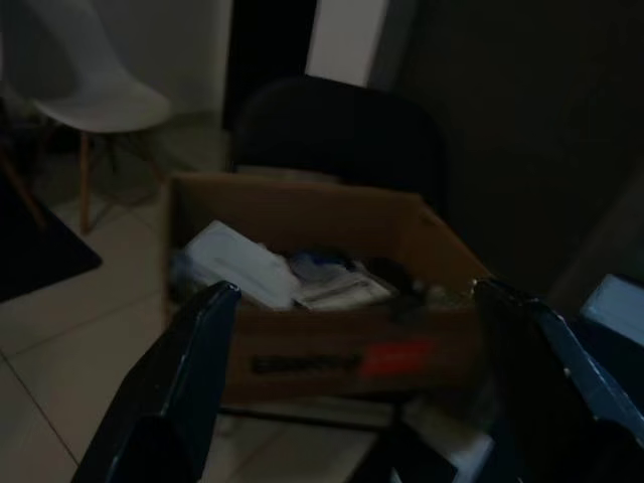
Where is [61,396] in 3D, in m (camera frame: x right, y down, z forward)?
(-0.571, 0.343, 0.882)

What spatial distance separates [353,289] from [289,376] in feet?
0.538

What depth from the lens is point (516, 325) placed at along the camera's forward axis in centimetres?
8.7

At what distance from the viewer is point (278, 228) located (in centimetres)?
73.5

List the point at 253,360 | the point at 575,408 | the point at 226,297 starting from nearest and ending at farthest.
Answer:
the point at 575,408 < the point at 226,297 < the point at 253,360

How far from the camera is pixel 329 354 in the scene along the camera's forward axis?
19.25 inches

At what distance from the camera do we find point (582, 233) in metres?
0.764

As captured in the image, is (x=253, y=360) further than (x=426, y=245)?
No

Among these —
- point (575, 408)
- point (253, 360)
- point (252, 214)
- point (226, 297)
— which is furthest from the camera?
point (252, 214)

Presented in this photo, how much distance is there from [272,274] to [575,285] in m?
0.581

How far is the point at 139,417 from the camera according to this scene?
0.066m

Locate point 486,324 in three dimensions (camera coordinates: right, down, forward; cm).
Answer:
(4.0, 2.2, 10.2)

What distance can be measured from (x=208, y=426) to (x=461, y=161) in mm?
833

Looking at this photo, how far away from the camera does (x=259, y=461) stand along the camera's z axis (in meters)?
0.837

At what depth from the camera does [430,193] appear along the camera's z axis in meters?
0.816

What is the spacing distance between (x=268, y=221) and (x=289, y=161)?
0.127m

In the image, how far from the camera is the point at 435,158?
81.6cm

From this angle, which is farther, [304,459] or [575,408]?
[304,459]

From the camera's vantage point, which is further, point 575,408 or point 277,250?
point 277,250

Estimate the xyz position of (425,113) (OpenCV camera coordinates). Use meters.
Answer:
(0.193, -0.246, 0.811)

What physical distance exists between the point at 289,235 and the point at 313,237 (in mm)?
46

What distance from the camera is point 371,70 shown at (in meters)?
0.801

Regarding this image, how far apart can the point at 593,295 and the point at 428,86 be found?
1.705 ft
